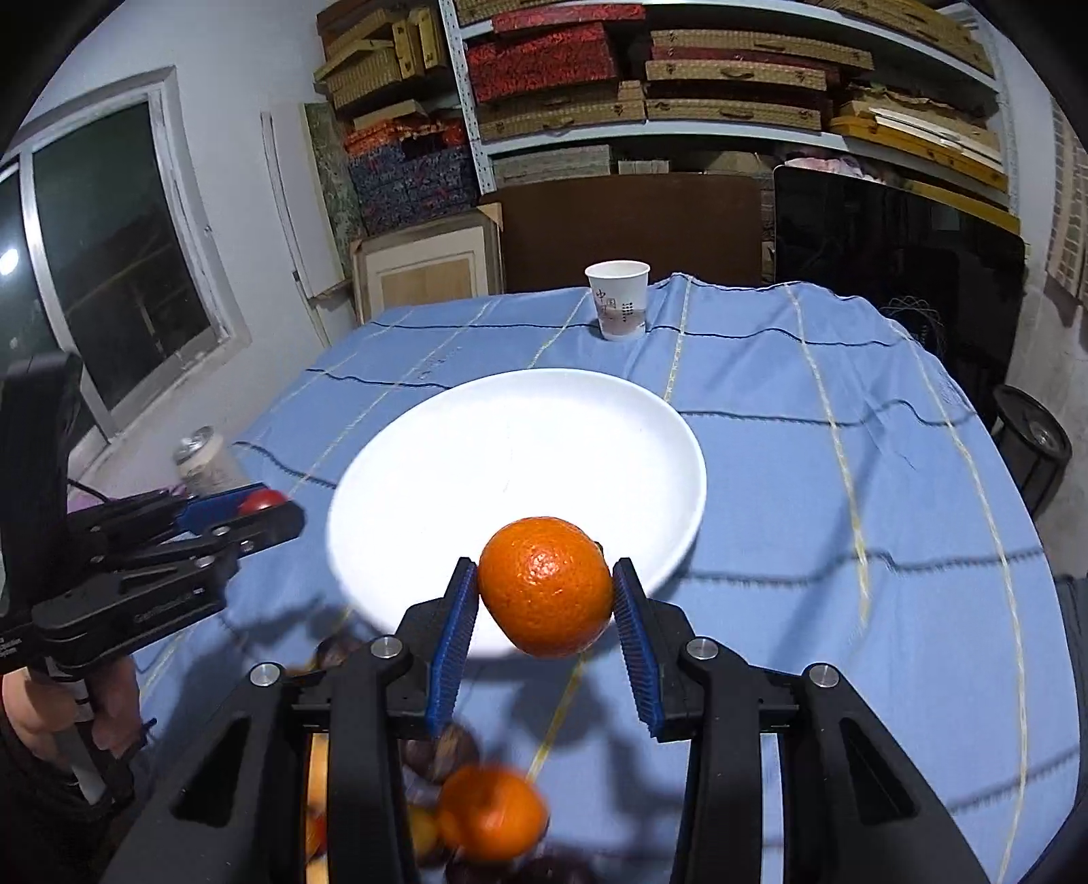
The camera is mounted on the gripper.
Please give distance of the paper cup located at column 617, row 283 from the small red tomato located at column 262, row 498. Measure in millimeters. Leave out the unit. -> 386
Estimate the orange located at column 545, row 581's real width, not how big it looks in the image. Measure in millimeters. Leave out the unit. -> 36
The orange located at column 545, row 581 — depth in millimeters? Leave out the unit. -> 108
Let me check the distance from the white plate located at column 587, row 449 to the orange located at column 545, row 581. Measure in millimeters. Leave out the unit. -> 217
